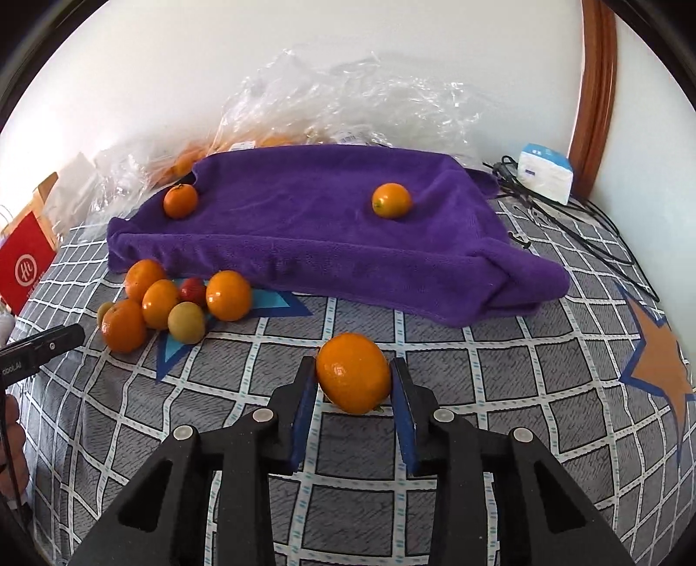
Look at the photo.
1. Estimate the distance between the camera and the purple towel seen at x=326, y=227. (in centimetres) Digits only.
22.0
2. Estimate the distance between the camera and the surface at x=547, y=195. (in centimetres) Digits only.
29.6
3. Estimate the distance between the camera and the surface at x=156, y=308. (in centimetres) Digits only.
14.3
4. Estimate the distance between the camera and the surface at x=292, y=392. (in centimetres) Digits only.
8.5
